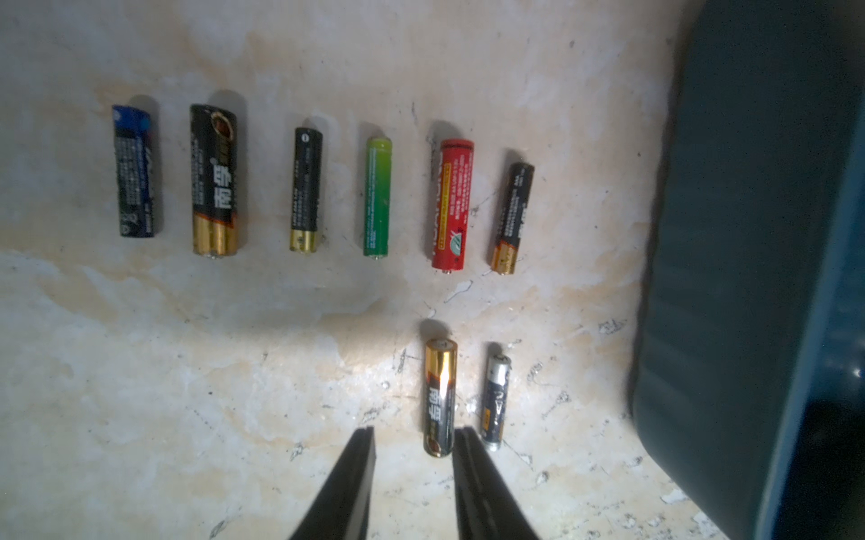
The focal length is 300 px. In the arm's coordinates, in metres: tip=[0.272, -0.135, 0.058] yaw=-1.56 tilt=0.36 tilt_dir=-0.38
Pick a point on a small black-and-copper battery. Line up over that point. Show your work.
Small black-and-copper battery: at (439, 347)
Spot straight below the gripper: (408, 372)
Offset right in the image ≈ 0.013 m
Offset up in the image ≈ 0.014 m
Image right, in the arm's axes = (cos(yaw), sin(yaw)) = (cos(-1.56), sin(-1.56)) = (0.011, -1.000)
Image up, in the arm's axes = (-sin(yaw), cos(yaw)) = (1.000, 0.011)
Move = offset right · image right + offset up · image up = 0.013 · (0.011, -1.000) + 0.014 · (1.000, 0.011) = (0.014, -0.013) m
New position = tip + move = (0.272, -0.135) + (0.014, -0.013) = (0.286, -0.148) m
Length of the move = √(0.014² + (-0.013)²) = 0.019 m
Lined up before the move (within 0.02 m)? 0.019 < 0.02, so yes
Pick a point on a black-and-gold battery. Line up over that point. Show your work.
Black-and-gold battery: at (521, 171)
Spot straight below the gripper: (408, 372)
Offset right in the image ≈ 0.046 m
Offset up in the image ≈ 0.084 m
Image right, in the arm's axes = (cos(yaw), sin(yaw)) = (cos(-1.56), sin(-1.56)) = (0.011, -1.000)
Image up, in the arm's axes = (-sin(yaw), cos(yaw)) = (1.000, 0.011)
Move = offset right · image right + offset up · image up = 0.046 · (0.011, -1.000) + 0.084 · (1.000, 0.011) = (0.085, -0.045) m
New position = tip + move = (0.272, -0.135) + (0.085, -0.045) = (0.357, -0.180) m
Length of the move = √(0.085² + (-0.045)²) = 0.096 m
Lined up before the move (within 0.02 m)? 0.096 ≥ 0.02, so no
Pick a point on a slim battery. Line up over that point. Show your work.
Slim battery: at (130, 119)
Spot straight below the gripper: (408, 372)
Offset right in the image ≈ -0.094 m
Offset up in the image ≈ 0.098 m
Image right, in the arm's axes = (cos(yaw), sin(yaw)) = (cos(-1.56), sin(-1.56)) = (0.011, -1.000)
Image up, in the arm's axes = (-sin(yaw), cos(yaw)) = (1.000, 0.011)
Move = offset right · image right + offset up · image up = -0.094 · (0.011, -1.000) + 0.098 · (1.000, 0.011) = (0.097, 0.095) m
New position = tip + move = (0.272, -0.135) + (0.097, 0.095) = (0.369, -0.040) m
Length of the move = √(0.097² + 0.095²) = 0.136 m
Lined up before the move (within 0.02 m)? 0.136 ≥ 0.02, so no
